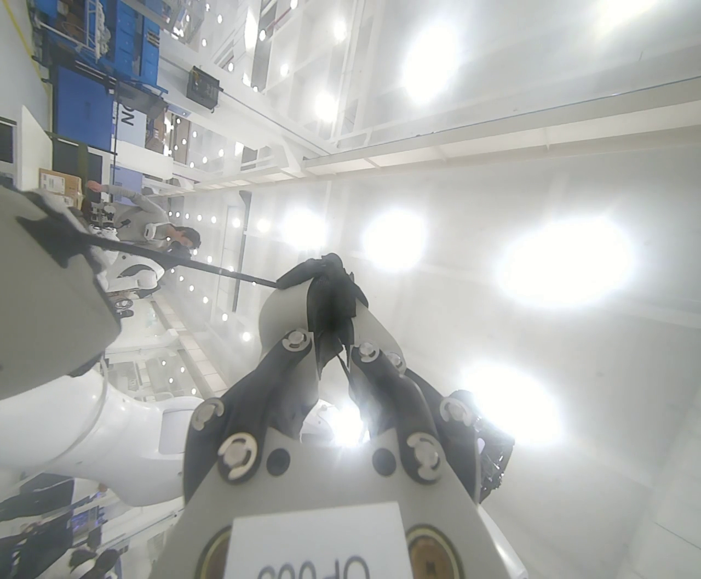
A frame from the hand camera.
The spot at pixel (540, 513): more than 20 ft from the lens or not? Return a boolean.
False
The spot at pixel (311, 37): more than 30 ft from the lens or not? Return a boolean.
False
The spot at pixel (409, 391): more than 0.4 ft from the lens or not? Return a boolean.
False
